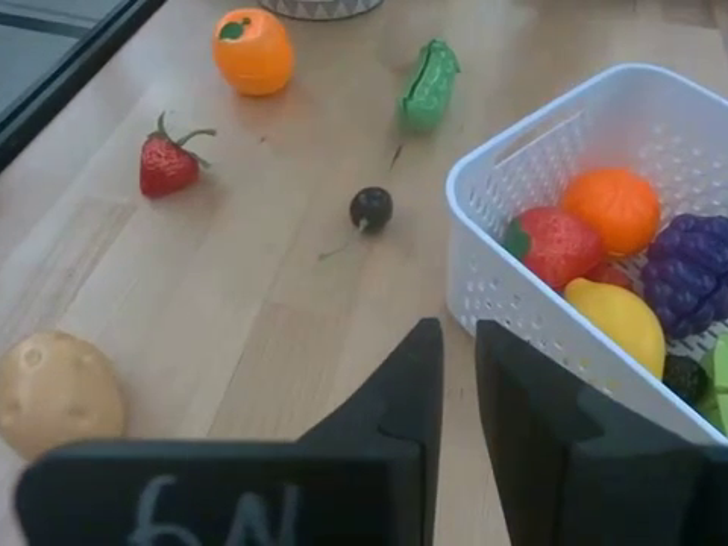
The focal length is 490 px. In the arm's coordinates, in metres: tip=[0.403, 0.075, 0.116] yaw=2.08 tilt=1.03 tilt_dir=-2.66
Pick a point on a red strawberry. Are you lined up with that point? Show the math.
Red strawberry: pixel (169, 164)
Going straight down, the gripper lands at: (413, 496)
Offset right in the image ≈ -0.139 m
Offset up in the image ≈ 0.163 m
Image right, in the arm's axes = (cos(yaw), sin(yaw)) = (cos(2.08), sin(2.08)) = (-0.487, 0.873)
Image up, in the arm's axes = (-sin(yaw), cos(yaw)) = (-0.873, -0.487)
Move = offset right × image right + offset up × image up = -0.139 × (-0.487, 0.873) + 0.163 × (-0.873, -0.487) = (-0.075, -0.201) m
Goal = tip + move = (0.403, 0.075) + (-0.075, -0.201) = (0.328, -0.126) m
Length of the move = √((-0.075)² + (-0.201)²) = 0.215 m
Lined up (within 0.02 m)? 0.215 ≥ 0.02, so no
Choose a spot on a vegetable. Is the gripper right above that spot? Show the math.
Vegetable: pixel (422, 105)
Going straight down, the gripper lands at: (413, 496)
Offset right in the image ≈ 0.005 m
Offset up in the image ≈ 0.223 m
Image right, in the arm's axes = (cos(yaw), sin(yaw)) = (cos(2.08), sin(2.08)) = (-0.487, 0.873)
Image up, in the arm's axes = (-sin(yaw), cos(yaw)) = (-0.873, -0.487)
Move = offset right × image right + offset up × image up = 0.005 × (-0.487, 0.873) + 0.223 × (-0.873, -0.487) = (-0.197, -0.104) m
Goal = tip + move = (0.403, 0.075) + (-0.197, -0.104) = (0.206, -0.029) m
Length of the move = √((-0.197)² + (-0.104)²) = 0.223 m
Lined up (within 0.02 m)? 0.223 ≥ 0.02, so no
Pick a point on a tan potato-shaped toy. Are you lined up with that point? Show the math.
Tan potato-shaped toy: pixel (58, 399)
Going straight down, the gripper lands at: (413, 496)
Offset right in the image ≈ -0.139 m
Offset up in the image ≈ 0.022 m
Image right, in the arm's axes = (cos(yaw), sin(yaw)) = (cos(2.08), sin(2.08)) = (-0.487, 0.873)
Image up, in the arm's axes = (-sin(yaw), cos(yaw)) = (-0.873, -0.487)
Move = offset right × image right + offset up × image up = -0.139 × (-0.487, 0.873) + 0.022 × (-0.873, -0.487) = (0.048, -0.132) m
Goal = tip + move = (0.403, 0.075) + (0.048, -0.132) = (0.451, -0.057) m
Length of the move = √(0.048² + (-0.132)²) = 0.140 m
Lined up (within 0.02 m)? 0.140 ≥ 0.02, so no
